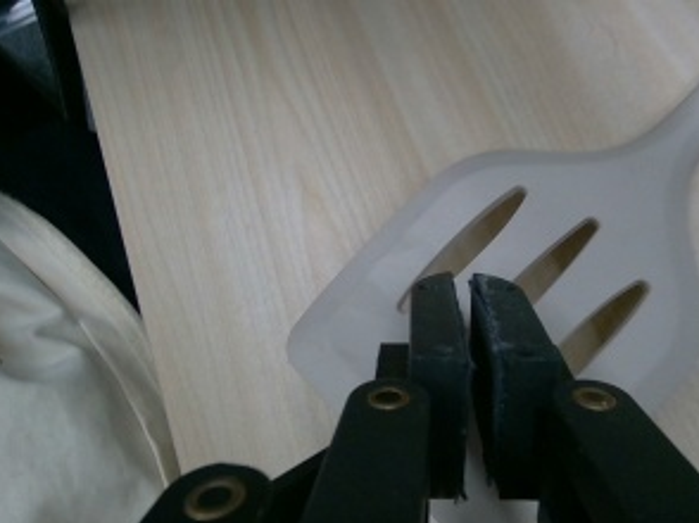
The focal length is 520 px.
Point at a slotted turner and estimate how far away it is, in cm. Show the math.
Location: (564, 200)
Endpoints: (551, 153), (670, 389)
Size in pixels = sqrt((670 - 551)^2 + (389 - 153)^2) = 264 px
Physical size: about 6.6 cm
Depth = focal length * physical size / size in pixels = 520 * 6.6 / 264 = 13.0 cm
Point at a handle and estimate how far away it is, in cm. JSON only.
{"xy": [690, 129], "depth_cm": 15.2}
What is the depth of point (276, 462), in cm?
15.4
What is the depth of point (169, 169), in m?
0.183
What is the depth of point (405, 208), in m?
0.136
